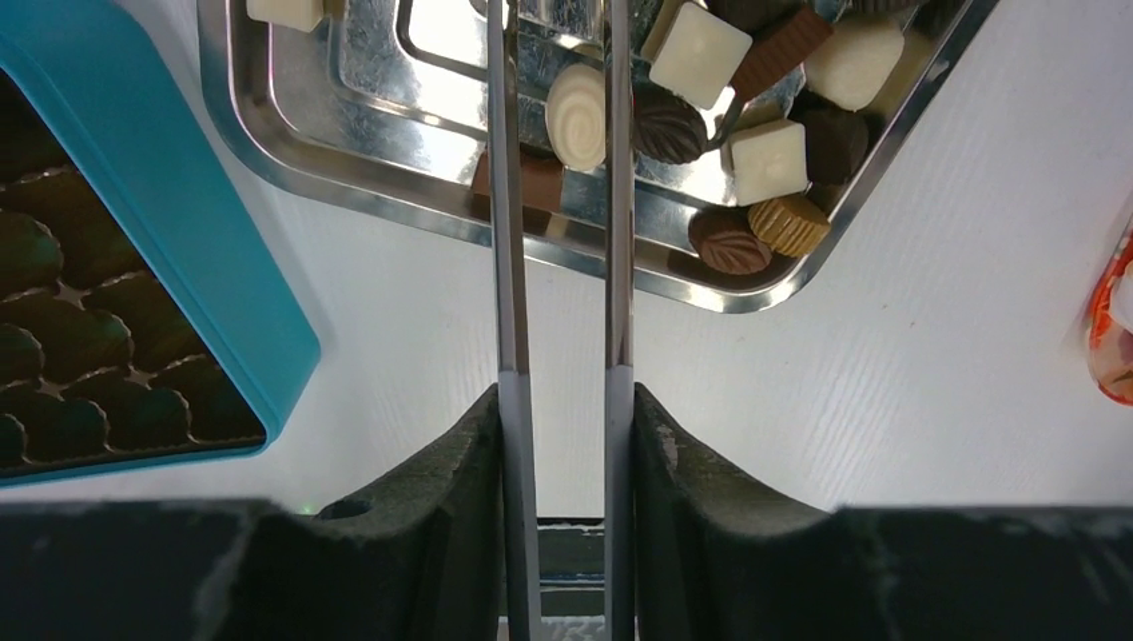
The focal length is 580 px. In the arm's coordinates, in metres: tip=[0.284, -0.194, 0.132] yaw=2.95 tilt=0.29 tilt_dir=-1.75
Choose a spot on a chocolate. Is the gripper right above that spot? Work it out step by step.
Chocolate: at (671, 132)
Going straight down, the gripper lands at: (571, 207)
Offset right in the image ≈ 0.038 m
Offset up in the image ≈ 0.037 m
Image right, in the arm's axes = (cos(yaw), sin(yaw)) = (cos(2.95), sin(2.95)) = (-0.982, 0.190)
Image up, in the arm's axes = (-sin(yaw), cos(yaw)) = (-0.190, -0.982)
Move = offset right × image right + offset up × image up = 0.038 × (-0.982, 0.190) + 0.037 × (-0.190, -0.982) = (-0.044, -0.029) m
Goal = tip + move = (0.284, -0.194) + (-0.044, -0.029) = (0.240, -0.223) m
Distance to move = √((-0.044)² + (-0.029)²) = 0.053 m
Lined up (within 0.02 m)? 0.053 ≥ 0.02, so no
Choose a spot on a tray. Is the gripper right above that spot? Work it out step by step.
Tray: at (348, 106)
Going straight down, the gripper lands at: (571, 207)
Offset right in the image ≈ -0.087 m
Offset up in the image ≈ 0.044 m
Image right, in the arm's axes = (cos(yaw), sin(yaw)) = (cos(2.95), sin(2.95)) = (-0.982, 0.190)
Image up, in the arm's axes = (-sin(yaw), cos(yaw)) = (-0.190, -0.982)
Move = offset right × image right + offset up × image up = -0.087 × (-0.982, 0.190) + 0.044 × (-0.190, -0.982) = (0.077, -0.060) m
Goal = tip + move = (0.284, -0.194) + (0.077, -0.060) = (0.361, -0.254) m
Distance to move = √(0.077² + (-0.060)²) = 0.098 m
Lined up (within 0.02 m)? 0.098 ≥ 0.02, so no
